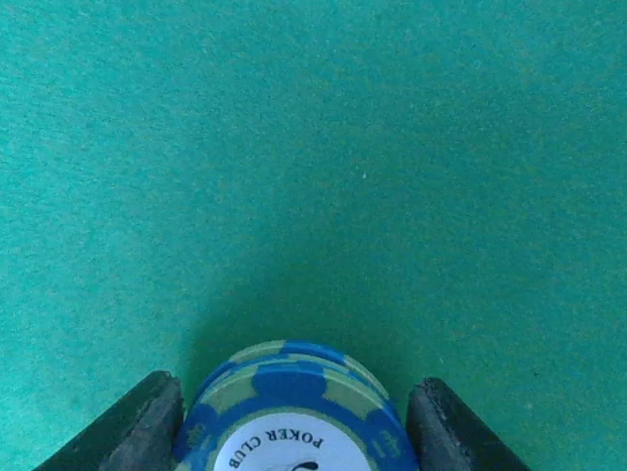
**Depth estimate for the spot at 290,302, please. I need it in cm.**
Approximately 10.0 cm.

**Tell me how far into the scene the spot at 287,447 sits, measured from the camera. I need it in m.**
Approximately 0.081 m.

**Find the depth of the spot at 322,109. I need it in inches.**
Approximately 3.7 in.

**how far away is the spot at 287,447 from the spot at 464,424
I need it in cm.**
Approximately 2.7 cm.

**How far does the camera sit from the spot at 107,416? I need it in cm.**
Approximately 7.1 cm.

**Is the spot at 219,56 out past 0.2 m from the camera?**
No.

